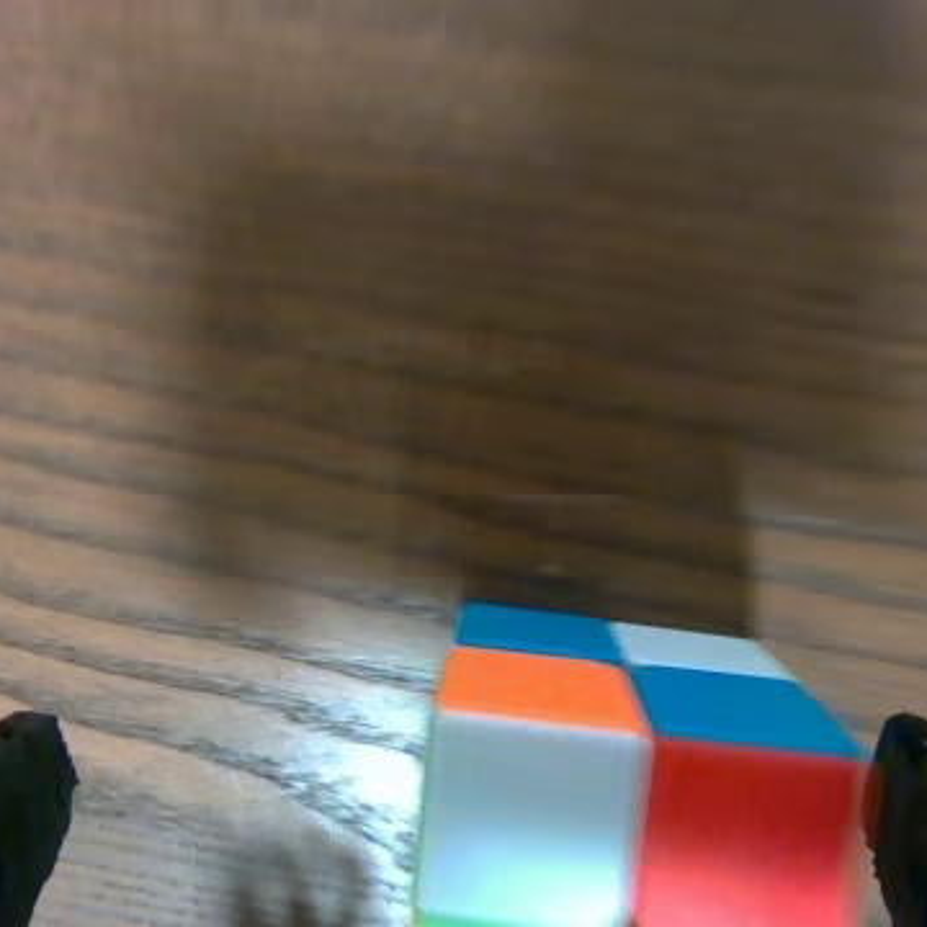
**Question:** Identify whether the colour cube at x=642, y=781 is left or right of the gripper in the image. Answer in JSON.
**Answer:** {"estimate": "right"}

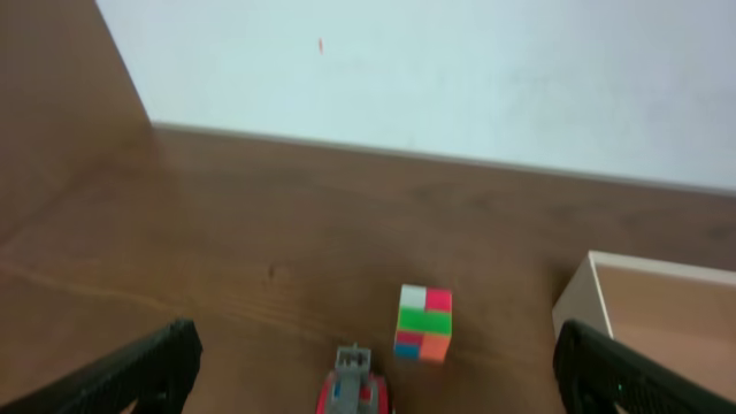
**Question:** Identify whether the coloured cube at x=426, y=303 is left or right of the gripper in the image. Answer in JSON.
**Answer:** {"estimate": "right"}

